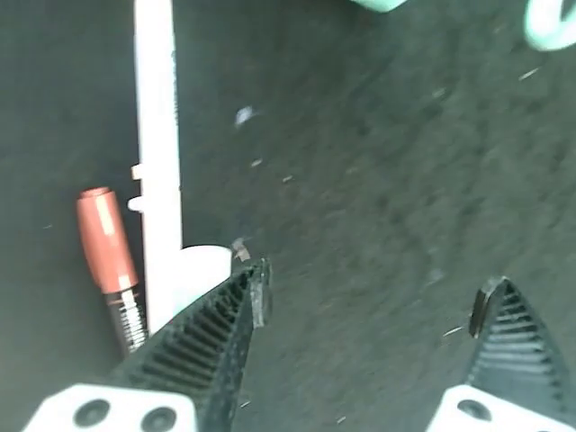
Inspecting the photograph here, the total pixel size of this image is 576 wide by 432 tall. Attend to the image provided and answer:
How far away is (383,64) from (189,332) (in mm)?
146

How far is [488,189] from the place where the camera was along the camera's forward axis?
0.195 meters

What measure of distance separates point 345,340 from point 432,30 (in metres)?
0.151

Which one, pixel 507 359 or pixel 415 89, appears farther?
pixel 415 89

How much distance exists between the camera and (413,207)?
195 millimetres

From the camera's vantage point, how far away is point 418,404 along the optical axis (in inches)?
8.14

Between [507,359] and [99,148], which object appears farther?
[99,148]

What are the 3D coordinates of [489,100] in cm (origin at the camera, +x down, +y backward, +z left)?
(-5.0, -19.0, -9.5)

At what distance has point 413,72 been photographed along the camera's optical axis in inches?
7.36

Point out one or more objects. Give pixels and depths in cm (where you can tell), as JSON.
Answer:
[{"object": "red pen", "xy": [103, 238], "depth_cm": 18.3}, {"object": "white pen", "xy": [154, 162]}]

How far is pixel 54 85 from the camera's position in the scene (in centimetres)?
18.1

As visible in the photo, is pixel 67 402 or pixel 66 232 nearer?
pixel 67 402

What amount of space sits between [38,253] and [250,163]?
0.107m

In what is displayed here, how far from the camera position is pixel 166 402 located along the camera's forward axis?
0.075 metres

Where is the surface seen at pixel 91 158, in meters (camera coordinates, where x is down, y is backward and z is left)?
(-0.023, -0.186, 0.087)

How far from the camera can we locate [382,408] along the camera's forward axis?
0.207 meters

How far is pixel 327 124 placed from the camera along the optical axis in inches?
7.43

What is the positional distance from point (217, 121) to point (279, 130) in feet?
0.094
